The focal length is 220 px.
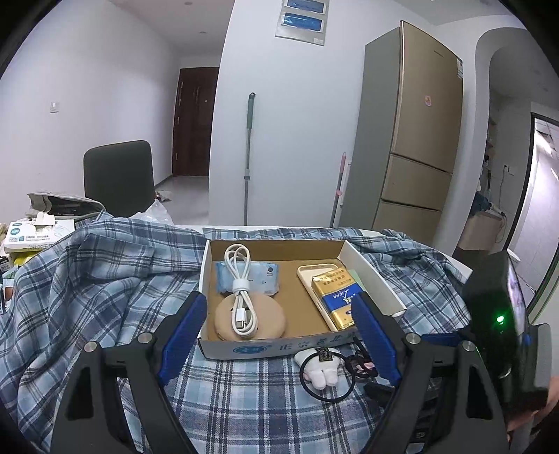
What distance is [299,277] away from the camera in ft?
1.07

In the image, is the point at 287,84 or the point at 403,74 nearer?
the point at 403,74

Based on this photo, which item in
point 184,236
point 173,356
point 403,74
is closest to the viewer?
point 173,356

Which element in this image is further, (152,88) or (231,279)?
(152,88)

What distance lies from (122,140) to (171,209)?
109.0cm

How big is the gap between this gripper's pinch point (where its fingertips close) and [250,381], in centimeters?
11.8

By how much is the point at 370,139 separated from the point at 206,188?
2.79m

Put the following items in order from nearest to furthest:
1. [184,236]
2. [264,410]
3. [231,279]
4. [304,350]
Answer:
[264,410] < [304,350] < [231,279] < [184,236]

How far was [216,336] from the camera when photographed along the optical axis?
0.692 ft

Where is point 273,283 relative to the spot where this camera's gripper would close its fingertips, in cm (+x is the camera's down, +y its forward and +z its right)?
(2.8, 14.6, -0.8)

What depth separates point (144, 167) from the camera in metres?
0.82

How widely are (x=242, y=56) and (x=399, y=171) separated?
1166mm

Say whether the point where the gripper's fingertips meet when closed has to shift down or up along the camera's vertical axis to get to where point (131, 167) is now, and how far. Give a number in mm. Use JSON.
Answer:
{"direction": "up", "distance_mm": 343}

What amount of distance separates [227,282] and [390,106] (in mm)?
1144

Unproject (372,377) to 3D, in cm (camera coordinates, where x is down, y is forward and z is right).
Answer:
(15.0, 17.6, 9.9)

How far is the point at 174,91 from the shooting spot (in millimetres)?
2912

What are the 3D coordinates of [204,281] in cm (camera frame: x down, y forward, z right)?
(5.5, 24.7, -9.1)

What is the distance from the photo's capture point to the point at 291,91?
113.2 centimetres

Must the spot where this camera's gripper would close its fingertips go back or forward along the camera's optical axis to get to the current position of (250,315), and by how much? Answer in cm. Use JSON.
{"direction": "forward", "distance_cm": 8.3}

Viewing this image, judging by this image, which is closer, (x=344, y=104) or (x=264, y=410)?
(x=264, y=410)

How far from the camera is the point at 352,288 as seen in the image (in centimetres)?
26.4

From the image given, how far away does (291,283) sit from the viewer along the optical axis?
12.41 inches

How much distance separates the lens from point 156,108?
95.91 inches

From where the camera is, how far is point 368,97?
3.514ft

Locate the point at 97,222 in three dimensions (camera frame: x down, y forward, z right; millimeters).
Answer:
(-19, 227, -263)

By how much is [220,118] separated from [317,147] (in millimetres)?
656

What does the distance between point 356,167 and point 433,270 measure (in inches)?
44.20
